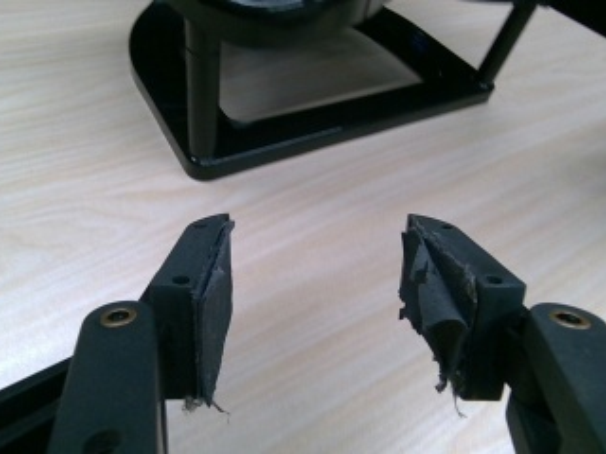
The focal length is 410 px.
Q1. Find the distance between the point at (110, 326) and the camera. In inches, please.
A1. 2.6 inches

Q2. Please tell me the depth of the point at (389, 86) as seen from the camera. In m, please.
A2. 0.347 metres

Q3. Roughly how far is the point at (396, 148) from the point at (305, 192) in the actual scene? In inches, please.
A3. 3.3 inches

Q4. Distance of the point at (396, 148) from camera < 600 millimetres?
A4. yes

